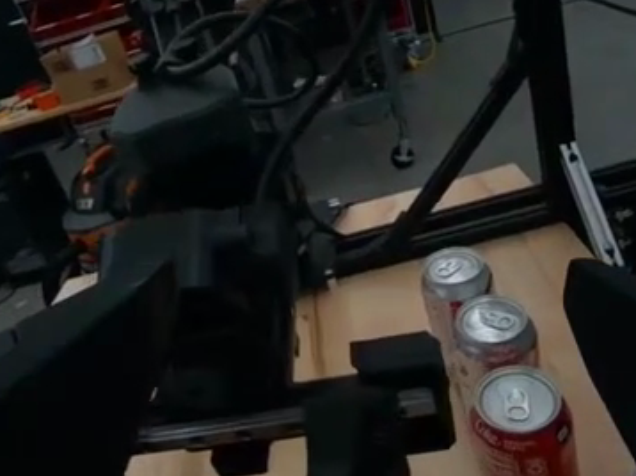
[request] What distance along the pointing axis separates the jaws from the Coke can at (457, 272)? [centimetres]
[reply] Around 35.0 centimeters
[request] how much do we shift the wrist sideways to center the fingers on the Coke can at (457, 272)
[centimetres]
[reply] 10.4 centimeters to the right
